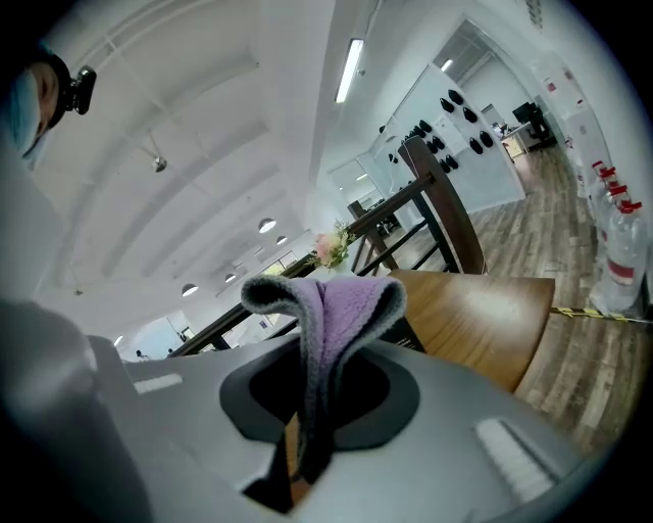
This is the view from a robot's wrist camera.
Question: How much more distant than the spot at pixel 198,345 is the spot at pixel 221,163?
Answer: Close to 228 centimeters.

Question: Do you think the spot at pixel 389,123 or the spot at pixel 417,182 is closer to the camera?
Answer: That would be the spot at pixel 417,182.

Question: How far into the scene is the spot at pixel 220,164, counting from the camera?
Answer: Estimated at 296 centimeters.

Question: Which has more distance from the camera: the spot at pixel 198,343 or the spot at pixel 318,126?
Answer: That would be the spot at pixel 318,126.

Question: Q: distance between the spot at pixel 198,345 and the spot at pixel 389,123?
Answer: Straight line: 462 centimeters.

